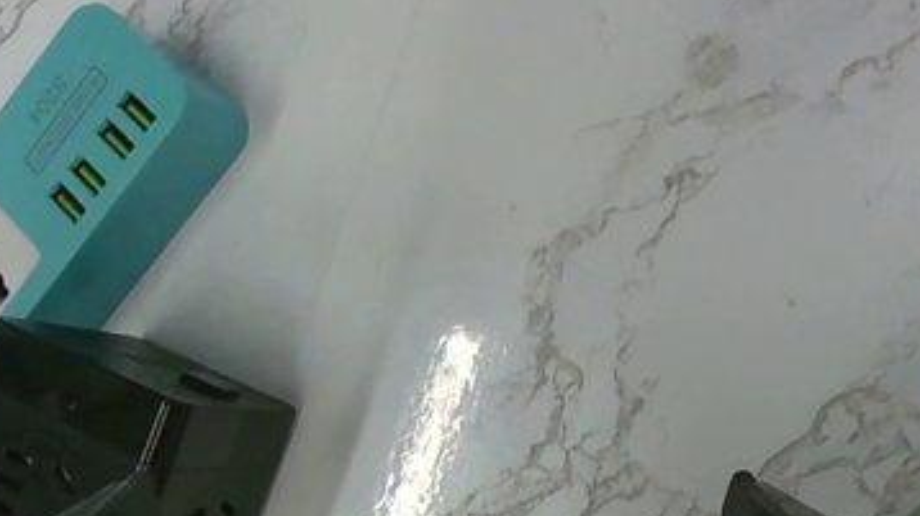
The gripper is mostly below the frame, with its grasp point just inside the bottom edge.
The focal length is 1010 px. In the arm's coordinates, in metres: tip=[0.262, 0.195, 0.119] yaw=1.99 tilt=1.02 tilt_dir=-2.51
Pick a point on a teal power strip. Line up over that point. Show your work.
Teal power strip: pixel (109, 145)
Going straight down, the gripper lands at: (578, 497)
Gap right in the image ≈ -0.116 m
Gap up in the image ≈ 0.093 m
Image right, in the arm's axes = (cos(yaw), sin(yaw)) = (cos(1.99), sin(1.99)) = (-0.407, 0.913)
Image up, in the arm's axes = (-sin(yaw), cos(yaw)) = (-0.913, -0.407)
Move = gap right · image right + gap up · image up = -0.116 · (-0.407, 0.913) + 0.093 · (-0.913, -0.407) = (-0.038, -0.144) m
New position = tip + move = (0.262, 0.195) + (-0.038, -0.144) = (0.224, 0.051) m
Length of the move = √((-0.038)² + (-0.144)²) = 0.149 m
Already lined up (within 0.02 m)? 0.149 ≥ 0.02, so no
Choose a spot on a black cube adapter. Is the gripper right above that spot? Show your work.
Black cube adapter: pixel (70, 409)
Going straight down, the gripper lands at: (578, 497)
Gap right in the image ≈ -0.104 m
Gap up in the image ≈ 0.021 m
Image right, in the arm's axes = (cos(yaw), sin(yaw)) = (cos(1.99), sin(1.99)) = (-0.407, 0.913)
Image up, in the arm's axes = (-sin(yaw), cos(yaw)) = (-0.913, -0.407)
Move = gap right · image right + gap up · image up = -0.104 · (-0.407, 0.913) + 0.021 · (-0.913, -0.407) = (0.023, -0.103) m
New position = tip + move = (0.262, 0.195) + (0.023, -0.103) = (0.285, 0.092) m
Length of the move = √(0.023² + (-0.103)²) = 0.106 m
Lined up (within 0.02 m)? 0.106 ≥ 0.02, so no
